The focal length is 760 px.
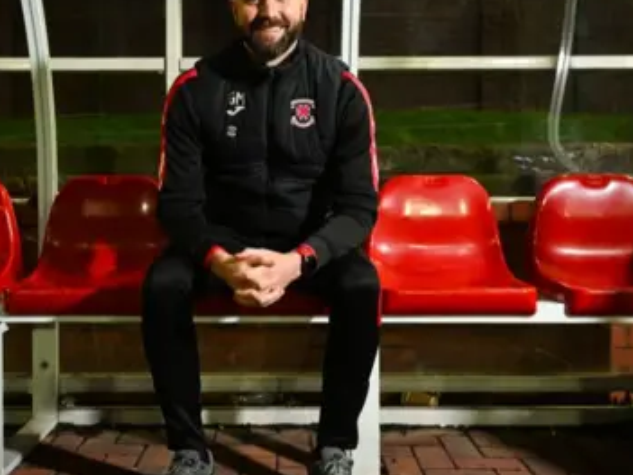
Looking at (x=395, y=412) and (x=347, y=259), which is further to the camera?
(x=395, y=412)

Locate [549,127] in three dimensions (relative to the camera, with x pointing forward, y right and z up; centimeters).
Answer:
(422, 127, 60)

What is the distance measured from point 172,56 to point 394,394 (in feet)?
5.98

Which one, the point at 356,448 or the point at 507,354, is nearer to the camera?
the point at 356,448

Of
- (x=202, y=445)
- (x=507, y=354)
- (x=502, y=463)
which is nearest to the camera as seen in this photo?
(x=202, y=445)

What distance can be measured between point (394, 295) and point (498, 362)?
1795 millimetres

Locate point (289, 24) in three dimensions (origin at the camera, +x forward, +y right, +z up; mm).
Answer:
(2471, -89, 695)

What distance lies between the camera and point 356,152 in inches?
99.5

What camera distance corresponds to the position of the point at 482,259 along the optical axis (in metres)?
3.02

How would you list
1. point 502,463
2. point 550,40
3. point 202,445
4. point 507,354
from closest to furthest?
point 202,445, point 502,463, point 507,354, point 550,40

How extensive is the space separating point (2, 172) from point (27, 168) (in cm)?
16

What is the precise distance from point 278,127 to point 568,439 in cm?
177

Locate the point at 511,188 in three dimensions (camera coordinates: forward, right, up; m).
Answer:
(4.19, 1.06, 0.27)

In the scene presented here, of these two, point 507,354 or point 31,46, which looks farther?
point 507,354

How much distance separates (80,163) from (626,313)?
3876 mm

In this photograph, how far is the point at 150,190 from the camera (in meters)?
3.10

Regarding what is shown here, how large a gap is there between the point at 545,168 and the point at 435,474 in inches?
88.7

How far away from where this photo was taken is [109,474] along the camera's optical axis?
2.68 meters

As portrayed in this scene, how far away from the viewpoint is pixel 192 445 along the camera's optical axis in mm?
2368

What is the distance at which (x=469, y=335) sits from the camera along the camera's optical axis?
162 inches

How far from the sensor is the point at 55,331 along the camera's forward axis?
126 inches

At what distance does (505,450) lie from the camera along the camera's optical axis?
9.79 feet

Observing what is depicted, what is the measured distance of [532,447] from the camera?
3.04 m
